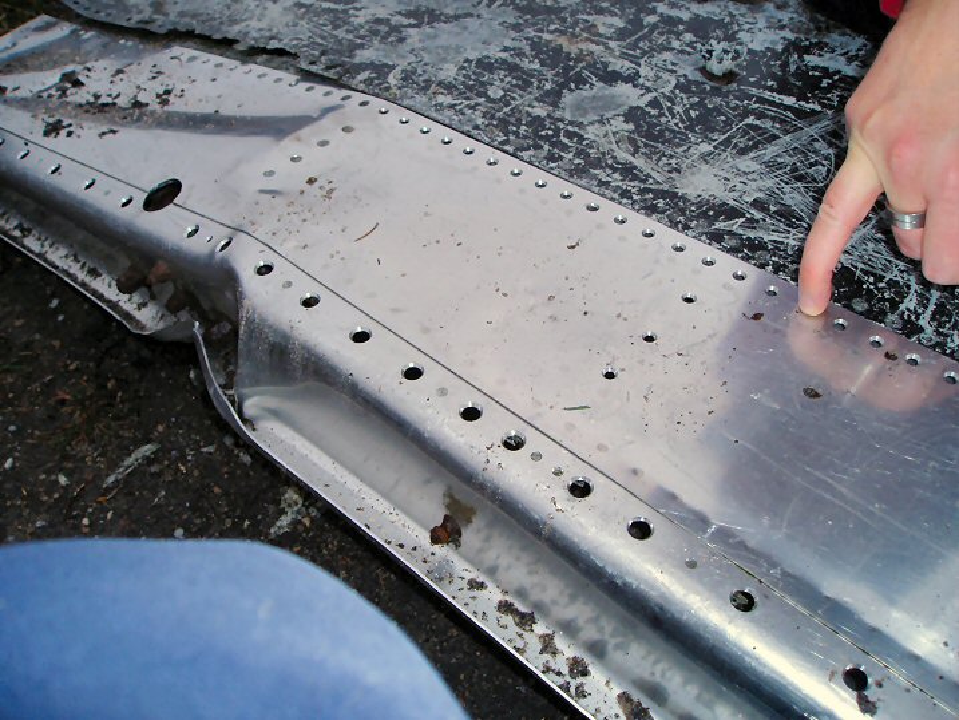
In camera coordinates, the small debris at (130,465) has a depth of 26.5 in.
